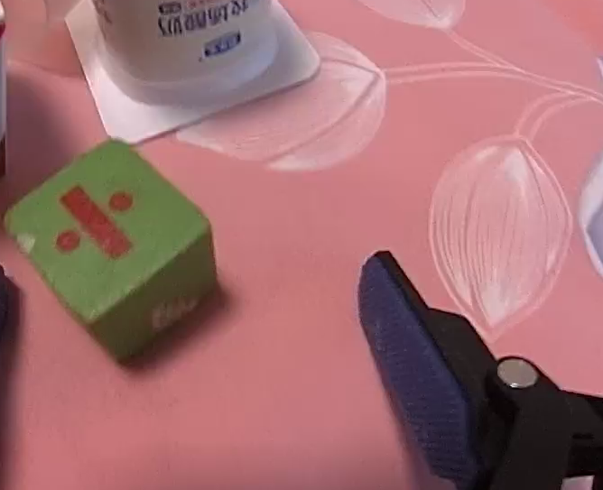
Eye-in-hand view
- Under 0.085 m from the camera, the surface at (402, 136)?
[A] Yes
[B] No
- B
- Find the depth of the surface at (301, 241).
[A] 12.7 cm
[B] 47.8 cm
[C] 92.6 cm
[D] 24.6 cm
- A
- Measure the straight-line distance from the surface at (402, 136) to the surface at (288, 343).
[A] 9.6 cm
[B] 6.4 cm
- B
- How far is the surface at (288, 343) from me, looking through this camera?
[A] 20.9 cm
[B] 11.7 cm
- B
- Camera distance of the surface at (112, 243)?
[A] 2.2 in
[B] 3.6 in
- B
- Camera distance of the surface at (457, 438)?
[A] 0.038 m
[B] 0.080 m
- B
